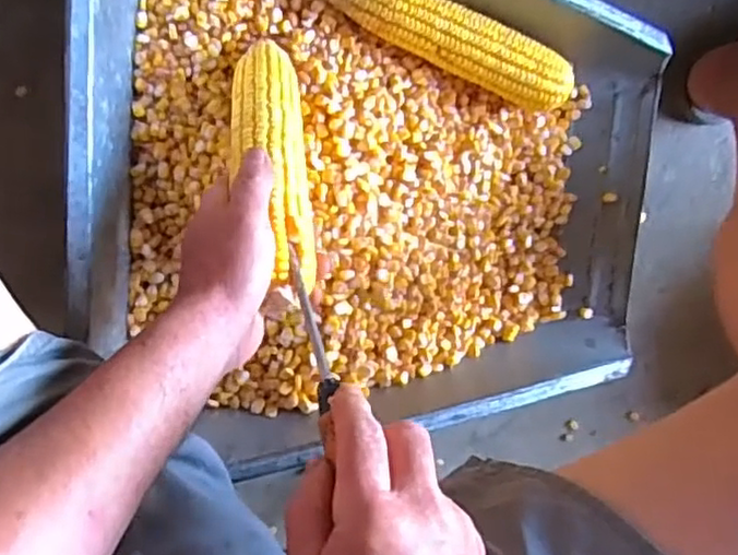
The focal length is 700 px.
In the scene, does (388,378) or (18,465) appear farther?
(388,378)

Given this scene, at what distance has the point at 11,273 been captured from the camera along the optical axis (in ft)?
2.131

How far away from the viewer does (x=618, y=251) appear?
64.5 centimetres

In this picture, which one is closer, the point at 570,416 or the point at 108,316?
the point at 108,316

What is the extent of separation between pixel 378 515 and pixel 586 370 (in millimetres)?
372

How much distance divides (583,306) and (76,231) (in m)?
0.445

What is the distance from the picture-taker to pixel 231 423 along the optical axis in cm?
54.4

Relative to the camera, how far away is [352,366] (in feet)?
1.845

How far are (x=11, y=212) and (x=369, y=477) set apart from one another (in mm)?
501

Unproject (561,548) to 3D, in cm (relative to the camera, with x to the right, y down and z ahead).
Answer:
(10.4, 14.7, 39.8)

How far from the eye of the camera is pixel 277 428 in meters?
0.538

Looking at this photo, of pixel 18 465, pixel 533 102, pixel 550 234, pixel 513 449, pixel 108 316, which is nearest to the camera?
pixel 18 465

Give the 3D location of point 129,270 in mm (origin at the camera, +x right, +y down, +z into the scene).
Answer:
(-186, -6, 531)

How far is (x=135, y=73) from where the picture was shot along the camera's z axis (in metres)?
0.510

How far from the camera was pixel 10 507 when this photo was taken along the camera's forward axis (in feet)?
0.915

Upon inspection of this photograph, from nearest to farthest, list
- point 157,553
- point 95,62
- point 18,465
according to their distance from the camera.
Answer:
point 18,465 < point 157,553 < point 95,62

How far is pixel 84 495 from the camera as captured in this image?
11.81 inches

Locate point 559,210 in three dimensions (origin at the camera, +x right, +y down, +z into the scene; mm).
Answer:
(170, -61, 646)

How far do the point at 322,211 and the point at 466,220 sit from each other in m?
0.138

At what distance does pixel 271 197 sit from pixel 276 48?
0.138 meters

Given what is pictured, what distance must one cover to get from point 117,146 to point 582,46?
40.6cm

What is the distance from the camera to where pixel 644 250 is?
2.558ft

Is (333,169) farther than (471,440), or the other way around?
(471,440)
